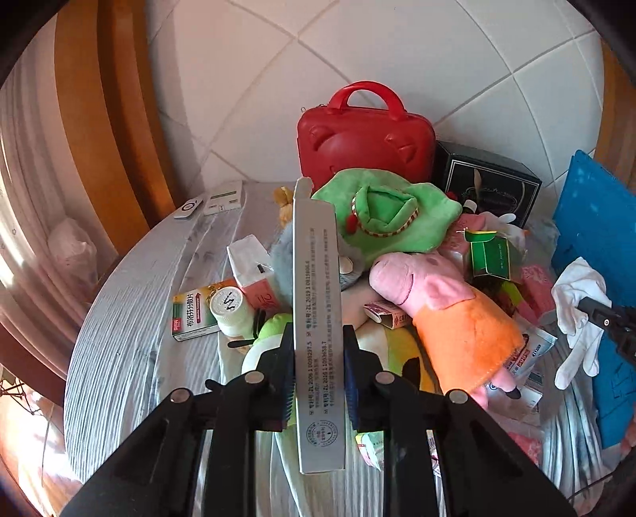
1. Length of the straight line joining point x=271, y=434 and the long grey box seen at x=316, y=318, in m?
0.227
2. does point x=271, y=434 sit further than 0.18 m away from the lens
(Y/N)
Y.
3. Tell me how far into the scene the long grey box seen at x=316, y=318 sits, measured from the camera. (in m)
0.106
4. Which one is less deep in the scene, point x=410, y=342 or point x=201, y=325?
point x=410, y=342
